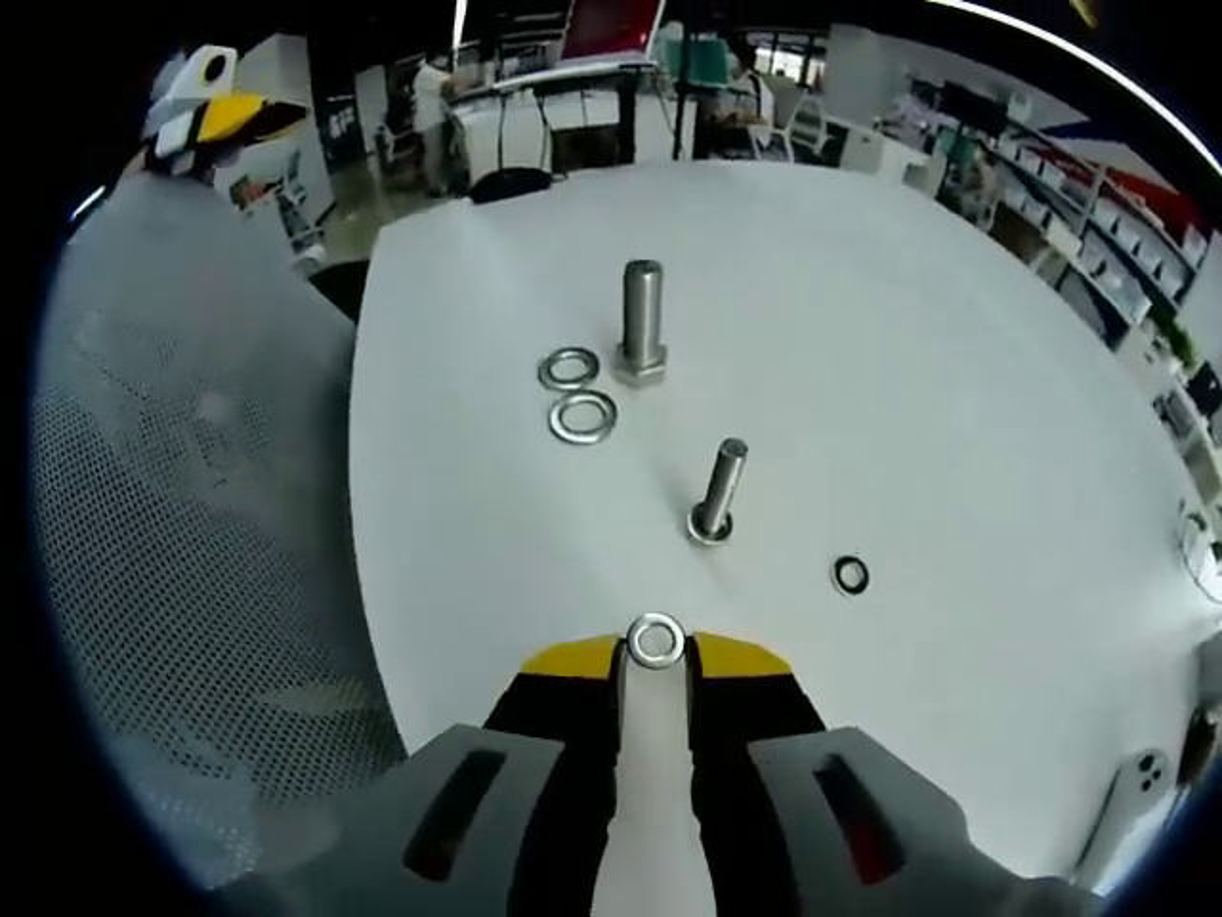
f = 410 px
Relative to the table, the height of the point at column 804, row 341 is 0.0 centimetres.
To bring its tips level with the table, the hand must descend 2.3 centimetres.
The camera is 15.9 centimetres above the table.
